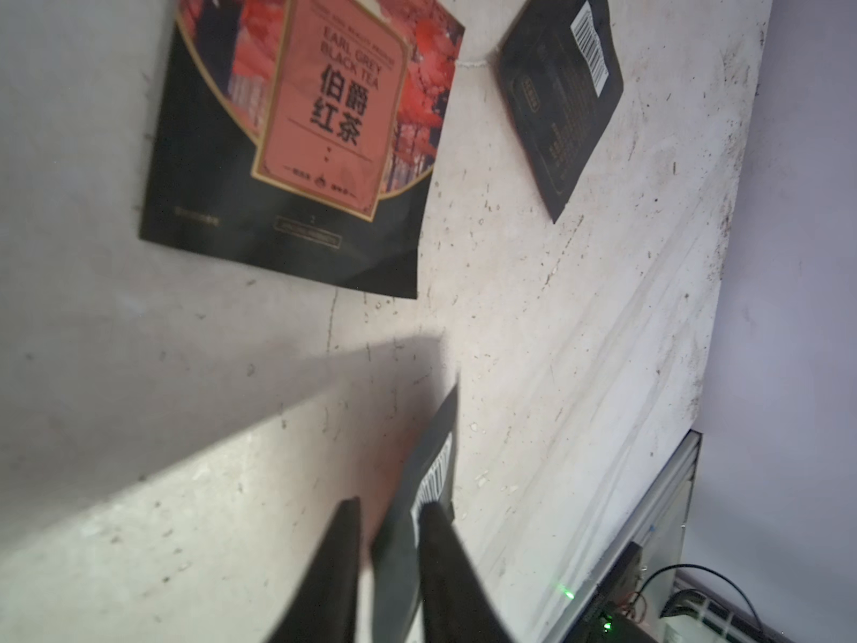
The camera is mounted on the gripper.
To point directly at the reddish-brown sachet seen at column 313, row 140, which way does the arm need to shift in the wrist camera view, upward or downward?

Up.

distance from camera to the reddish-brown sachet seen at column 313, row 140?

~9.9 cm.

teleop check: sideways distance from claw to the reddish-brown sachet seen at column 313, row 140?

2.2 cm left.

